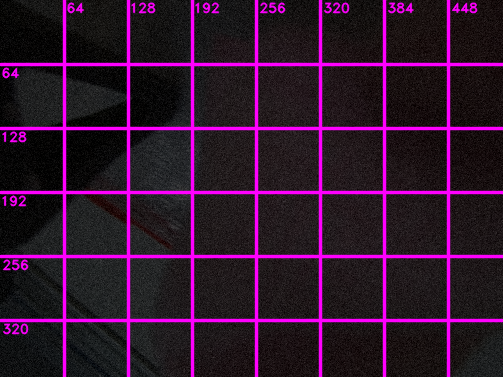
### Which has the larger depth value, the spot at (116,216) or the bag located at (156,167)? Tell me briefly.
I think the spot at (116,216).

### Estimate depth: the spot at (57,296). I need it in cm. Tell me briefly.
24.1 cm from the camera.

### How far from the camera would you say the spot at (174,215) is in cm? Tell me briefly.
It's about 14.9 cm away.

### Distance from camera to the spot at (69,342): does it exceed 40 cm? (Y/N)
N

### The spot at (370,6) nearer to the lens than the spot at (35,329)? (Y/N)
Y

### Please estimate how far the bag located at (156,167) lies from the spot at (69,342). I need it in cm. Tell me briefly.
24.0 cm or so.

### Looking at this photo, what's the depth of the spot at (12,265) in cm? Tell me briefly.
I'd estimate 24.9 cm.

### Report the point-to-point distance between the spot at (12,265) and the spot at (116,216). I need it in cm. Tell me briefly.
It comes to 16.5 cm.

